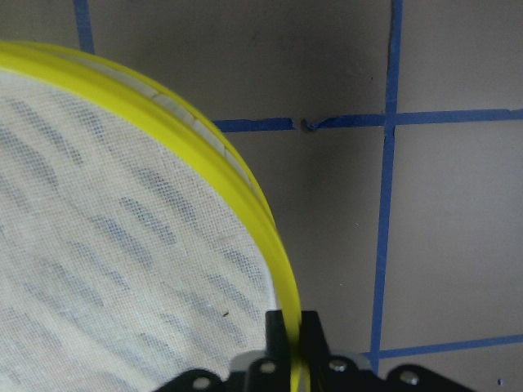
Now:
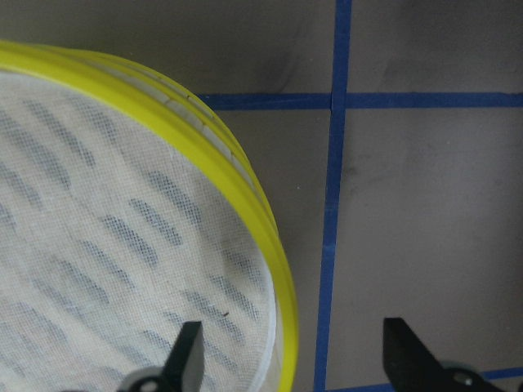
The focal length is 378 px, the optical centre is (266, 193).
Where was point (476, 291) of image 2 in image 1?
hidden
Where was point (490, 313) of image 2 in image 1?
hidden
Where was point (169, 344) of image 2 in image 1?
on the gripper
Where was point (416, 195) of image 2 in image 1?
hidden
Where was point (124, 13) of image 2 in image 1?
out of view
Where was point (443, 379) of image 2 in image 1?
on the gripper
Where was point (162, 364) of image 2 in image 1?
on the gripper
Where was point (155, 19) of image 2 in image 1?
out of view
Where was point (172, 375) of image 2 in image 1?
on the gripper
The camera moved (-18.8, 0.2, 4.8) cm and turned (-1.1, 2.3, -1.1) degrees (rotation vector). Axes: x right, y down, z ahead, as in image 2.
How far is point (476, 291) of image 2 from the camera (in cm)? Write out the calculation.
Match in image 1: hidden, so can't triangulate
Estimated depth ≈ 30.5 cm
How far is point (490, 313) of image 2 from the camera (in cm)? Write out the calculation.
Match in image 1: hidden, so can't triangulate
Estimated depth ≈ 31.5 cm
